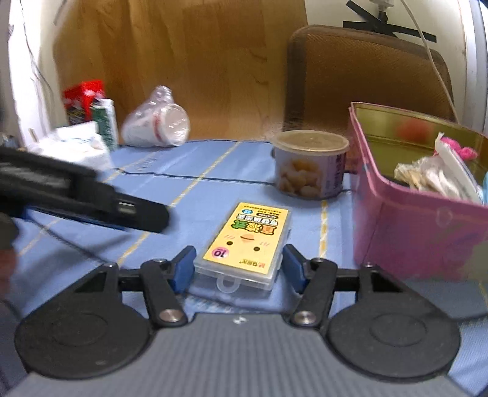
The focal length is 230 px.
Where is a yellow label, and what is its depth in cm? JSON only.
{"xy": [247, 241], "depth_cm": 13.7}
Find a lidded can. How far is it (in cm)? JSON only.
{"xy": [310, 164], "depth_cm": 21.0}
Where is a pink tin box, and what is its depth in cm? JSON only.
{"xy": [420, 195], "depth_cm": 9.6}
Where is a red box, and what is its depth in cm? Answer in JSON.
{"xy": [82, 97], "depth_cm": 41.1}
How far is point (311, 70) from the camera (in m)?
0.366
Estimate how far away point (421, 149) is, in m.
0.308
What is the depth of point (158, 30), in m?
0.405
